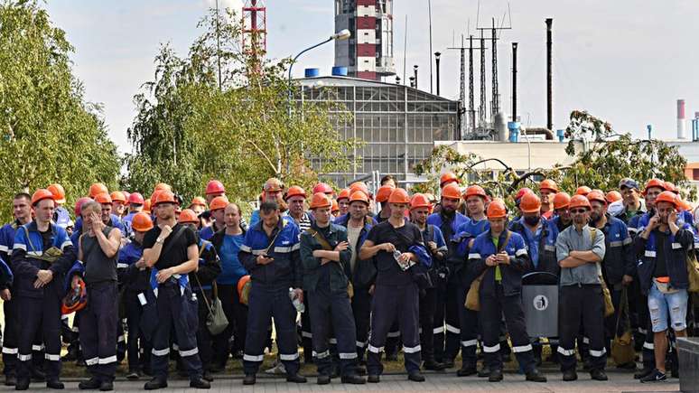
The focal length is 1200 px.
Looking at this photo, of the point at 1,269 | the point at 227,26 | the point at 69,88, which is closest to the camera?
the point at 1,269

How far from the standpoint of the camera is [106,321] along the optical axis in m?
12.4

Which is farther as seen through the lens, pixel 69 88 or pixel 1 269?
pixel 69 88

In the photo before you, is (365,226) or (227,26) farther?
(227,26)

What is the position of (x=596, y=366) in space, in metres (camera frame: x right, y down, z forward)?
(2.65, 1.82, 12.91)

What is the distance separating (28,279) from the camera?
12.5m

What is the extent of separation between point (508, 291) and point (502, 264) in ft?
1.01

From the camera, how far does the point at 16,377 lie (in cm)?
1269

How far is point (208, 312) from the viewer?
1313 cm

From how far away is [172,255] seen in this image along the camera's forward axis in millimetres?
12320

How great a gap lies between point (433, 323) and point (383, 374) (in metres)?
0.93

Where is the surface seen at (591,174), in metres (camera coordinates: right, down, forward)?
(4.94, -0.44, 24.53)

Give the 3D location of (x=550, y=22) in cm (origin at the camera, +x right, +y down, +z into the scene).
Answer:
(1039, -902, 6231)

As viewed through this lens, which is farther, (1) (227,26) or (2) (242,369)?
(1) (227,26)

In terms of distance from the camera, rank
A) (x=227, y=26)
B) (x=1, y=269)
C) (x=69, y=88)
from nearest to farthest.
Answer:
(x=1, y=269)
(x=69, y=88)
(x=227, y=26)

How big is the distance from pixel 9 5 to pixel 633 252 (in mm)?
20346

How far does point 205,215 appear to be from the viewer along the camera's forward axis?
49.5 feet

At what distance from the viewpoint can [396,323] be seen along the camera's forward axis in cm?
1408

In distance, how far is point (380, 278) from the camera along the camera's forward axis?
1298cm

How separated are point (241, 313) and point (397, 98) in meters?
65.5

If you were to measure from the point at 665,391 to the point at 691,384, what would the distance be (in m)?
0.88

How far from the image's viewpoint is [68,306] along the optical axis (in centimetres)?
1248

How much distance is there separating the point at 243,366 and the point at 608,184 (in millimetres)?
13162
